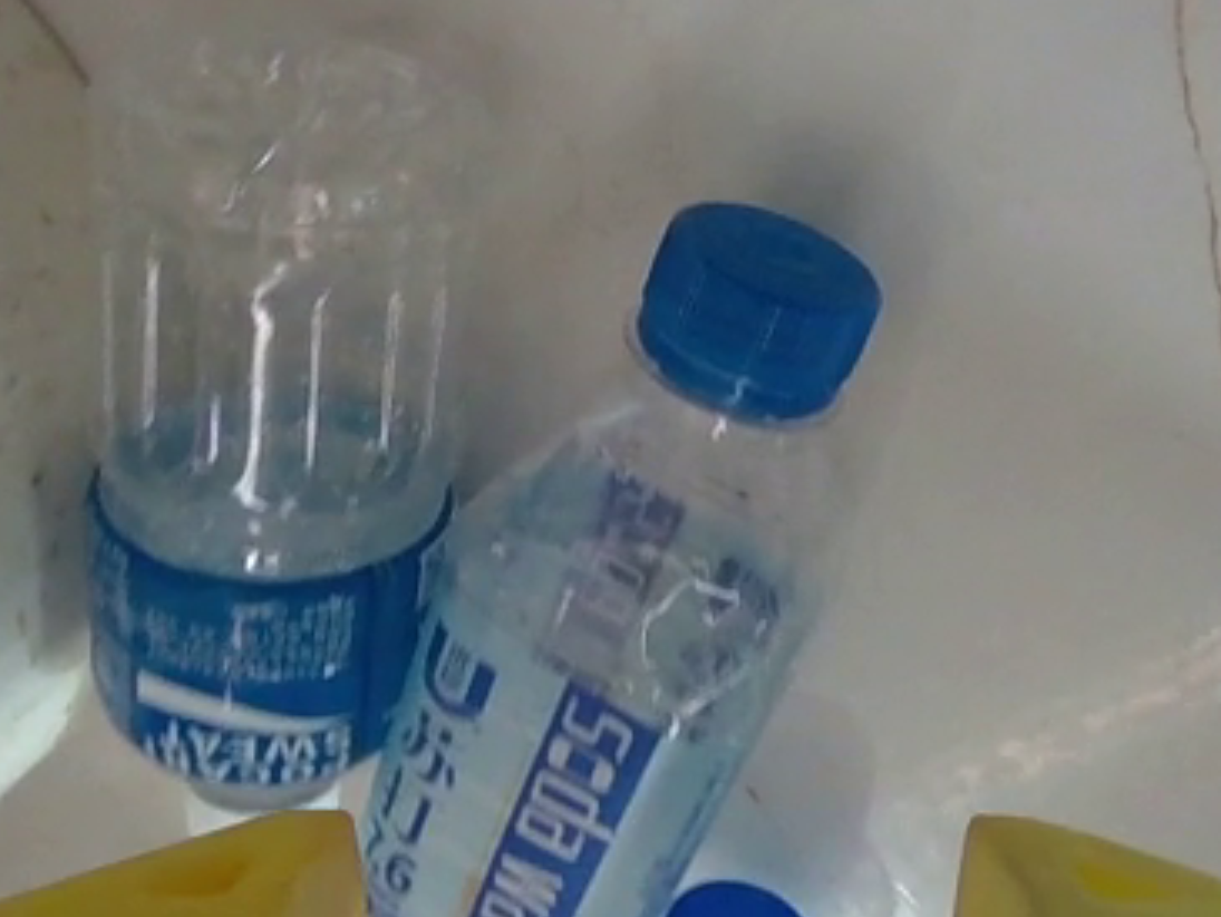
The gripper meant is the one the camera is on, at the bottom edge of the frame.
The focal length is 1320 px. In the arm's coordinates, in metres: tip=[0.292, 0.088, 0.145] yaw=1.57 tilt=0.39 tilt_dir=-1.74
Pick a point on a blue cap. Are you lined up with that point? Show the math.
Blue cap: at (757, 306)
Where the gripper would land: (975, 316)
Gap right in the picture ~ -0.023 m
Gap up in the picture ~ 0.012 m
Picture right, in the arm's axes = (cos(yaw), sin(yaw)) = (cos(1.57), sin(1.57)) = (0.001, 1.000)
Picture up, in the arm's axes = (-sin(yaw), cos(yaw)) = (-1.000, 0.001)
Move = gap right * picture right + gap up * picture up = -0.023 * (0.001, 1.000) + 0.012 * (-1.000, 0.001) = (-0.012, -0.023) m
New position = tip + move = (0.292, 0.088) + (-0.012, -0.023) = (0.280, 0.065) m
Length of the move = sqrt((-0.012)**2 + (-0.023)**2) = 0.026 m
Lined up (within 0.02 m)? 0.026 >= 0.02, so no
